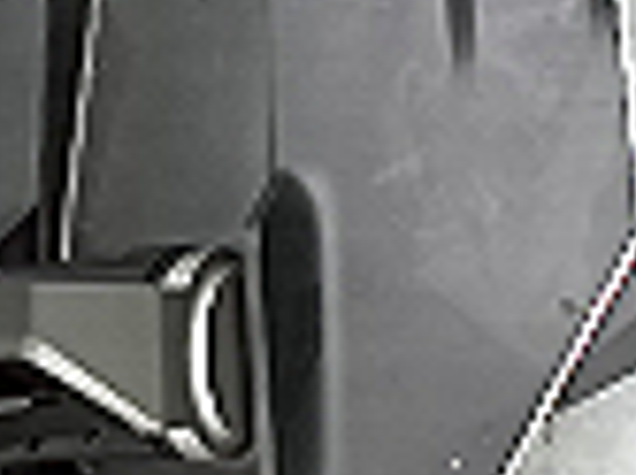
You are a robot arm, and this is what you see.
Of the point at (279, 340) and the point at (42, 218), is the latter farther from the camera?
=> Yes
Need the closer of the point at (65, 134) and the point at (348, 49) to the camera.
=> The point at (348, 49)
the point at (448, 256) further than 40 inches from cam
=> No
